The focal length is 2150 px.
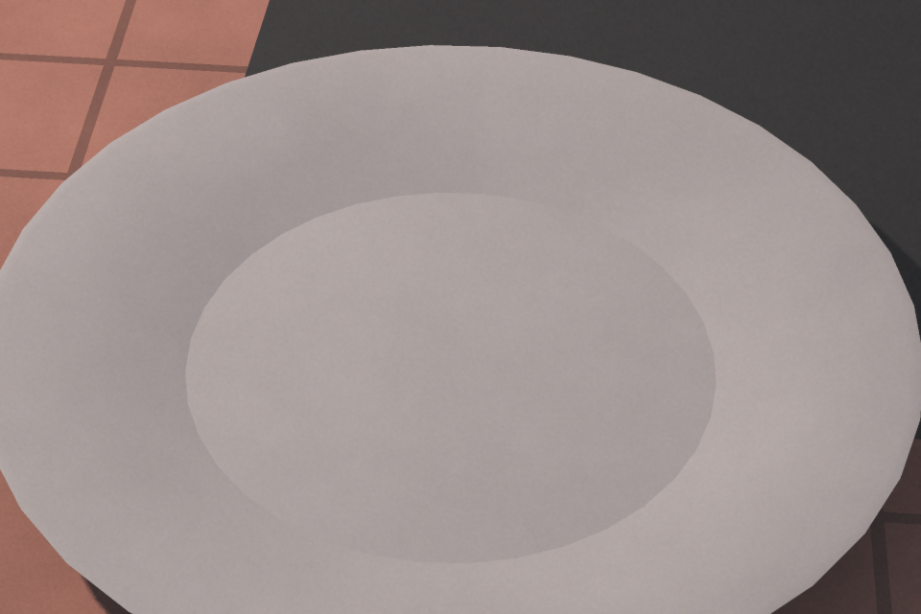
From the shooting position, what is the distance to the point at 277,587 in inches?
19.85

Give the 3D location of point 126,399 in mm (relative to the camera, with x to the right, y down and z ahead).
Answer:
(-86, 24, 553)

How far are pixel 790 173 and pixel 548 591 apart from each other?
6.45 inches

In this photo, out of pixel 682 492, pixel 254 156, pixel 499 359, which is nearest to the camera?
pixel 682 492

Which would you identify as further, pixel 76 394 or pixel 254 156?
pixel 254 156

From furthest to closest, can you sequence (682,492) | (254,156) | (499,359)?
(254,156) > (499,359) > (682,492)

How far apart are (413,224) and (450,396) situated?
2.75 inches

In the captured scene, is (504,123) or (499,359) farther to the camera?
(504,123)

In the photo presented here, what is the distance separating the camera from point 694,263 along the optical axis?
0.598 metres

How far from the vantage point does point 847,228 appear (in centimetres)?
59.2

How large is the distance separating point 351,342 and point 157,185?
0.078m

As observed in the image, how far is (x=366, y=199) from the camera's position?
2.035 ft

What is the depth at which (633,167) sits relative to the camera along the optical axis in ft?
2.041

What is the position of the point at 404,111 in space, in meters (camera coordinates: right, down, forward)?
(-0.017, -0.058, 0.637)

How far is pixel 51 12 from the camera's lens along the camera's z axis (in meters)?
0.695

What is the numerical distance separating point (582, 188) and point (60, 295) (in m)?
0.153

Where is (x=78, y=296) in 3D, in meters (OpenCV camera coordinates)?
(-0.102, -0.003, 0.575)

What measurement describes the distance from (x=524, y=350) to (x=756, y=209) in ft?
0.270

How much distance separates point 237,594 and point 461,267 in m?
0.137

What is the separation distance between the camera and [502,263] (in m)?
0.601

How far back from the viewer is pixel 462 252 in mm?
604

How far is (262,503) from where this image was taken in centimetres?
53.4

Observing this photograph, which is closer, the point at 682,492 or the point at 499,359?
the point at 682,492
